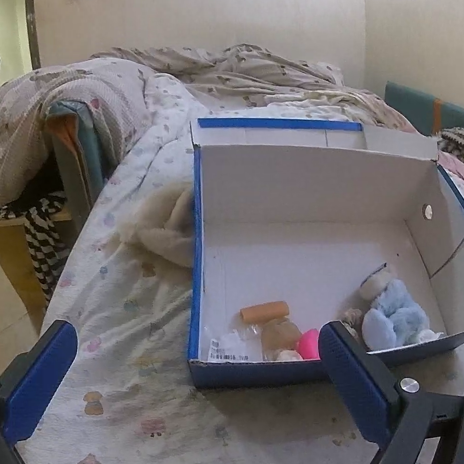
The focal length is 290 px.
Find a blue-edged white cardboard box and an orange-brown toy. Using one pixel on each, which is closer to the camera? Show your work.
Blue-edged white cardboard box: pixel (313, 180), depth ≈ 32.8 cm
Orange-brown toy: pixel (263, 310), depth ≈ 29.3 cm
Compare the depths: 29.3 < 32.8
Answer: orange-brown toy
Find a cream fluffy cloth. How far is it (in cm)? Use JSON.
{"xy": [162, 227], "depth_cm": 37.9}
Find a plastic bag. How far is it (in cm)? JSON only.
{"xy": [229, 347], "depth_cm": 27.1}
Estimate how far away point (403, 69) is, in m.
1.126
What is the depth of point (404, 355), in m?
0.180
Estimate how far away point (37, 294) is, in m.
0.852
